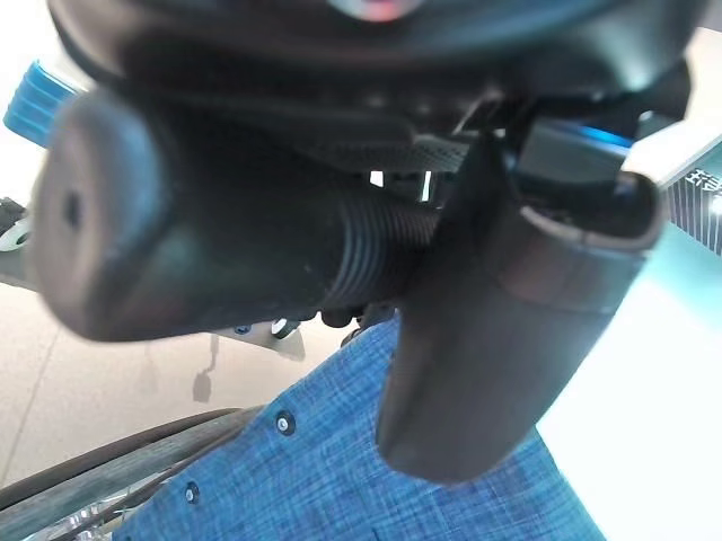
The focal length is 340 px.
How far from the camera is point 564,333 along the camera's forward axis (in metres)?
0.06

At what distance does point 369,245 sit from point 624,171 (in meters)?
0.05

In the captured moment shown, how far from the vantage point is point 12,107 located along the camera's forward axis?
0.46m

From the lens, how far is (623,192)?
0.186 feet

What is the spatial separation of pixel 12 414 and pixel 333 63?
0.88m

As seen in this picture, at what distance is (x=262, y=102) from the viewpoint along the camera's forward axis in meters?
0.05

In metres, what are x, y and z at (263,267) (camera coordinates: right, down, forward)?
(-0.017, -0.002, 0.051)

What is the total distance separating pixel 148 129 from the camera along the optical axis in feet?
0.14

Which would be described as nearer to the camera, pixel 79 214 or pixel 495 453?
pixel 79 214

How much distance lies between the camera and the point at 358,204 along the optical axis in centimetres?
6.3

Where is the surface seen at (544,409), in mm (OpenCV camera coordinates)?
(34, 26, 70)

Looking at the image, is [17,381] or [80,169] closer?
[80,169]

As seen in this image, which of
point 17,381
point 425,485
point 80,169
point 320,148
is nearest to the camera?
point 80,169

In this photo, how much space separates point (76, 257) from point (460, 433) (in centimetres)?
7.3

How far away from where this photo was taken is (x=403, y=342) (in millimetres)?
76

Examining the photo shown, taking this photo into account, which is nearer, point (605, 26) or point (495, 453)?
point (605, 26)

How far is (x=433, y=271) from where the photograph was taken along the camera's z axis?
0.07 meters

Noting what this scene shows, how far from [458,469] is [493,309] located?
0.04 m

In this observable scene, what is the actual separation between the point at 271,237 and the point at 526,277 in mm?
41

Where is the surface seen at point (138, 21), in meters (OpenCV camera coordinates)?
(-0.028, -0.031, 0.040)

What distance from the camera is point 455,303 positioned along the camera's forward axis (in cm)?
6.4

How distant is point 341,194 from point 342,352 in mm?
181

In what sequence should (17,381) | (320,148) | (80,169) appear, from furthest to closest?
(17,381)
(320,148)
(80,169)
